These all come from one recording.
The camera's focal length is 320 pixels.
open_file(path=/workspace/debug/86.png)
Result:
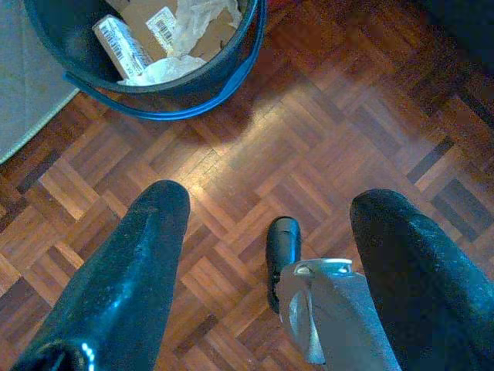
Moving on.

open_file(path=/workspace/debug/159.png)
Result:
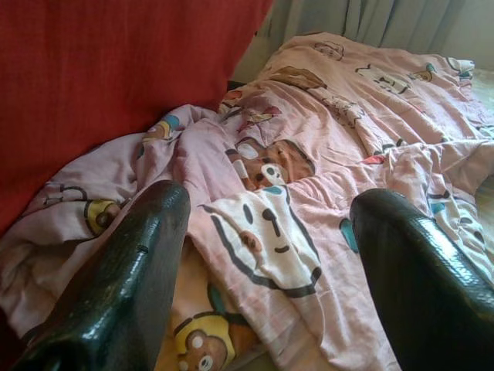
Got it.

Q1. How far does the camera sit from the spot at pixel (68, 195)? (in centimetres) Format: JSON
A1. {"estimate_cm": 36.4}

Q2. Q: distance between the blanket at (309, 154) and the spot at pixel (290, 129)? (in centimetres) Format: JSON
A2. {"estimate_cm": 9.2}

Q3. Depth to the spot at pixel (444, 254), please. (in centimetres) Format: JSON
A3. {"estimate_cm": 6.2}

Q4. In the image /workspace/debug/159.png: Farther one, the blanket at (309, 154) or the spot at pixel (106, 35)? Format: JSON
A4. {"estimate": "blanket at (309, 154)"}

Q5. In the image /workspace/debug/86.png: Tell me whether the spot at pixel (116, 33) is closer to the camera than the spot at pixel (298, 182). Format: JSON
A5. {"estimate": true}

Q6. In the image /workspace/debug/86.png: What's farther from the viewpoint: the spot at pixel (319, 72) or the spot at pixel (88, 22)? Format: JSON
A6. {"estimate": "spot at pixel (319, 72)"}

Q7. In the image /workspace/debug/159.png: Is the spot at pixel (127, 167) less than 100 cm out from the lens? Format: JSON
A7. {"estimate": true}

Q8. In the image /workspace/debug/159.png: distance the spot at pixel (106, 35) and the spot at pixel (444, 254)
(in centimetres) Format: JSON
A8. {"estimate_cm": 34.0}

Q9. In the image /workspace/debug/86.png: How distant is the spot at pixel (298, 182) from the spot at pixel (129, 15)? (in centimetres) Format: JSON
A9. {"estimate_cm": 42.7}

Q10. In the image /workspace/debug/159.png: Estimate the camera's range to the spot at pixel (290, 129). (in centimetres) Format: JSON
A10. {"estimate_cm": 68.7}

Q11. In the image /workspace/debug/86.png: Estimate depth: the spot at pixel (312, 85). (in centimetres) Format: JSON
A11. {"estimate_cm": 65.5}

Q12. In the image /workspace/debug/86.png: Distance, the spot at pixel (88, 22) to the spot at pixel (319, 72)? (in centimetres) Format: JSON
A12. {"estimate_cm": 43.7}

